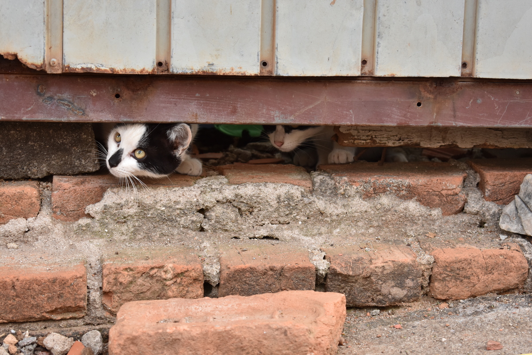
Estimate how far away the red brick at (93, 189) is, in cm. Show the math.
Opposite edges: (52, 182), (198, 178)
Real size: about 18.4 cm
Size in the image = sqrt((198 - 52)^2 + (182 - 178)^2) = 146 px
Focal length: about 1210 px
Depth = focal length * real size / size in the image = 1210 * 18.4 / 146 = 152.5 cm
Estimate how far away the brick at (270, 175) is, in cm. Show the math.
Opposite edges: (217, 170), (311, 178)
Real size: about 12.1 cm
Size in the image = sqrt((311 - 217)^2 + (178 - 170)^2) = 94 px
Depth = focal length * real size / size in the image = 1210 * 12.1 / 94 = 155.8 cm
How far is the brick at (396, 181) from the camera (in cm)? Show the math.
Opposite edges: (320, 170), (464, 171)
Real size: about 18.7 cm
Size in the image = sqrt((464 - 320)^2 + (171 - 170)^2) = 144 px
Depth = focal length * real size / size in the image = 1210 * 18.7 / 144 = 157.1 cm
